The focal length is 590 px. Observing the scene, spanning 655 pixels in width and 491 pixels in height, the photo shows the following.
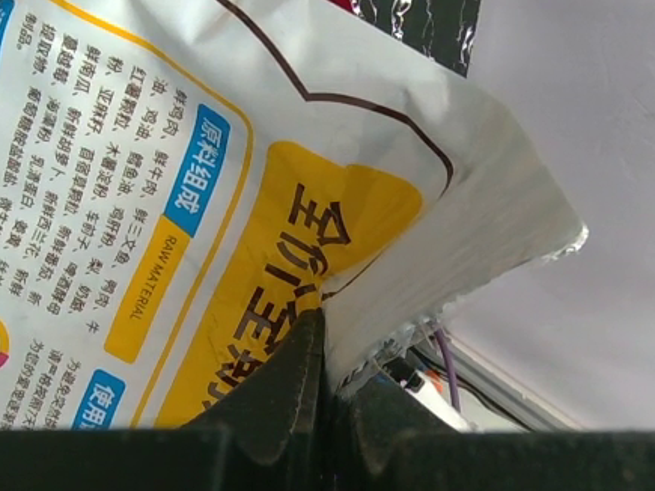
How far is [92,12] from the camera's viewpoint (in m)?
0.15

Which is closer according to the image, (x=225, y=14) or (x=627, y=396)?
(x=225, y=14)

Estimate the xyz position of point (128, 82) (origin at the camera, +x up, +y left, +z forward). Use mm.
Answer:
(43, 52, 154)

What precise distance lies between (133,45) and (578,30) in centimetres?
46.9

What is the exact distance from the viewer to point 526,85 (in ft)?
1.88

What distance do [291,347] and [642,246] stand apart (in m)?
0.55

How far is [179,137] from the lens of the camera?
0.502ft

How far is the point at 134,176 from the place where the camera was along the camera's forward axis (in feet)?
0.50

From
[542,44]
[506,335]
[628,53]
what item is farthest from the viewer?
[506,335]

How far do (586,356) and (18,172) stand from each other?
668 mm

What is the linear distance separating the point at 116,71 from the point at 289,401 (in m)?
0.11

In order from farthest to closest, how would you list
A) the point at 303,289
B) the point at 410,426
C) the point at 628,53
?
the point at 628,53 > the point at 303,289 > the point at 410,426

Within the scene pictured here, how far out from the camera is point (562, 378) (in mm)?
724

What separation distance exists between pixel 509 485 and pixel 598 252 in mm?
633

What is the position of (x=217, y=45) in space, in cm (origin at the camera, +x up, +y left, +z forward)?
(5.2, 2.9, 15.5)

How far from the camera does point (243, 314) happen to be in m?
0.15

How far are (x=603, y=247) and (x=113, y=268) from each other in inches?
22.05

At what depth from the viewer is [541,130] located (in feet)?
1.92

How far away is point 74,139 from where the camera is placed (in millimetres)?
151

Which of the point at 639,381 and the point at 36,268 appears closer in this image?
the point at 36,268

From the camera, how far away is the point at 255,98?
154 mm

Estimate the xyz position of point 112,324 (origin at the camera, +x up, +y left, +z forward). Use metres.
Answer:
(-0.020, 0.055, 0.151)

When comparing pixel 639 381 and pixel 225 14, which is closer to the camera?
pixel 225 14
